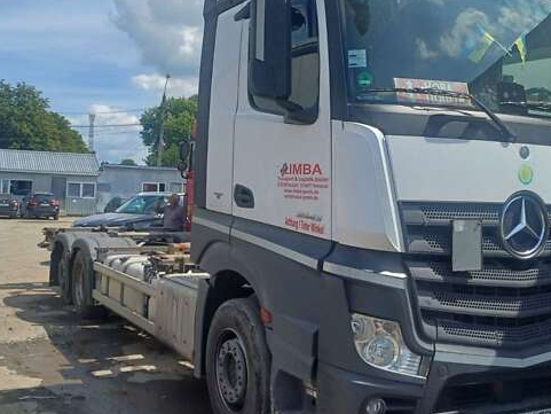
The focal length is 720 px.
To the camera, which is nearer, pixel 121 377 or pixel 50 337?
pixel 121 377

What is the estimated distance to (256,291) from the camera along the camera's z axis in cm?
473

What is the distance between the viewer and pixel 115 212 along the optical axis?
1780cm

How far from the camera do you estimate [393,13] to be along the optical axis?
429cm

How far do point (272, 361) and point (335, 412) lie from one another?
686mm

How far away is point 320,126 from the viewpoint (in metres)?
4.24

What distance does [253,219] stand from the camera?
4878mm

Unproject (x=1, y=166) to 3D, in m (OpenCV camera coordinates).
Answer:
(-17.92, -2.62, 46.21)

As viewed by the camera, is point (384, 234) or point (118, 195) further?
point (118, 195)

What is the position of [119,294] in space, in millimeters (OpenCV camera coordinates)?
(-1771, 988, 8120)

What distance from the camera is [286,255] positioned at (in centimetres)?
440

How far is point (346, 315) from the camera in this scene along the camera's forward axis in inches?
155

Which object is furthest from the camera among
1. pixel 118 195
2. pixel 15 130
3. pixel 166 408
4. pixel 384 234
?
pixel 15 130

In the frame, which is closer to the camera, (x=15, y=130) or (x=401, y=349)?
(x=401, y=349)

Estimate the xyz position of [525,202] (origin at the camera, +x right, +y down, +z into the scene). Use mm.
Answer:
(1473, -29, 4304)

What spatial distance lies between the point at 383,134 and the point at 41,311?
7859mm

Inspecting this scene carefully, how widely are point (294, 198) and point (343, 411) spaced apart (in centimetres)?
129

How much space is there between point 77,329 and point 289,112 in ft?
19.4

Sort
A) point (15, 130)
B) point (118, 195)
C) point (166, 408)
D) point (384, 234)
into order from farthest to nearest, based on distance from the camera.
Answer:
point (15, 130)
point (118, 195)
point (166, 408)
point (384, 234)

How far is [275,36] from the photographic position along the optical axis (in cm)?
420

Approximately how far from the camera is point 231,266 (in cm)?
502

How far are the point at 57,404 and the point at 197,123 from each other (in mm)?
2660

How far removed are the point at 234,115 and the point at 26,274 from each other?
35.0 feet
